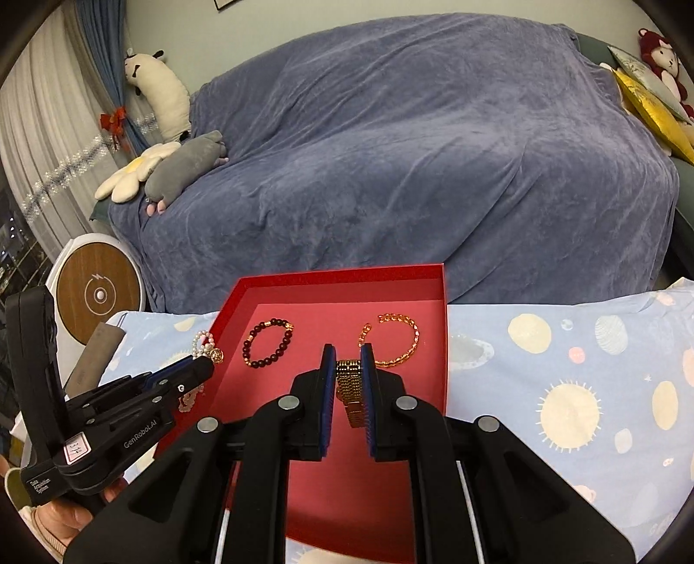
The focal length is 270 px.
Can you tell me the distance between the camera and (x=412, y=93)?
2.403 feet

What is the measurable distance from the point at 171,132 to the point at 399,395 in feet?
6.034

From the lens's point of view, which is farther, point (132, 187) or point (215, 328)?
point (132, 187)

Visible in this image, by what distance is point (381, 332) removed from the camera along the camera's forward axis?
25.7 centimetres

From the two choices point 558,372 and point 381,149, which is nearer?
point 558,372

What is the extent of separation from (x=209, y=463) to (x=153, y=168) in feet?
4.119

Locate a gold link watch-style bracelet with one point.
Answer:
[350,390]

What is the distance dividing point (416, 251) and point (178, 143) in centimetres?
130.8

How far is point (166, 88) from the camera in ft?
3.360

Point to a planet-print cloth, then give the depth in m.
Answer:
(564,369), 0.172 m

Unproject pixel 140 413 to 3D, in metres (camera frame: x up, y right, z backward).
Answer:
(-0.068, -0.107, -0.095)

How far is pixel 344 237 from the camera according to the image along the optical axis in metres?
0.680

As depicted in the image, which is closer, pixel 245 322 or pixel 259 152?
pixel 245 322

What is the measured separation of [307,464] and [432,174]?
1.922ft

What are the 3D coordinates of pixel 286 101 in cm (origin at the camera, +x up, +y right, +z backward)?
(72.7, -24.4, -88.1)

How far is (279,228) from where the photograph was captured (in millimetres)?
718

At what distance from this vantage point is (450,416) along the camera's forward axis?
0.602 ft

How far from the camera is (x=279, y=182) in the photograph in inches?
26.90

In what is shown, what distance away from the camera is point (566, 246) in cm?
50.9
